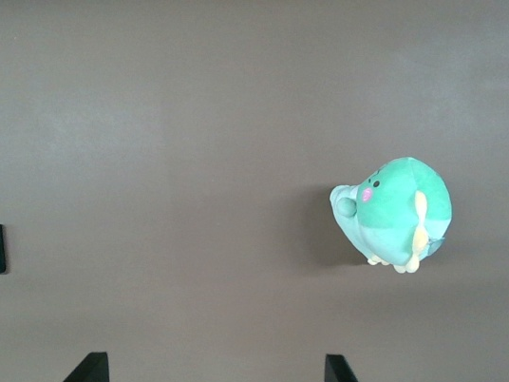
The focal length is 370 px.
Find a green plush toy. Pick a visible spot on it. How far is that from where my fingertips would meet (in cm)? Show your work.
Where the fingertips would meet: pixel (220, 363), depth ≈ 16.4 cm
Green plush toy: pixel (395, 216), depth ≈ 40.4 cm
Forward = object depth − fingertip depth = 40.4 − 16.4 = 24.0 cm
Right of the fingertips ≈ 17.7 cm
Down from the fingertips ≈ -7.4 cm
Straight-line distance = √(forward² + right² + down²) = √(24.0² + 17.7² + (-7.4)²) = 30.7 cm
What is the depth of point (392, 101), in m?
0.550
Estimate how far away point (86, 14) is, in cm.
54.9
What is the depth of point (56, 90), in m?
0.568
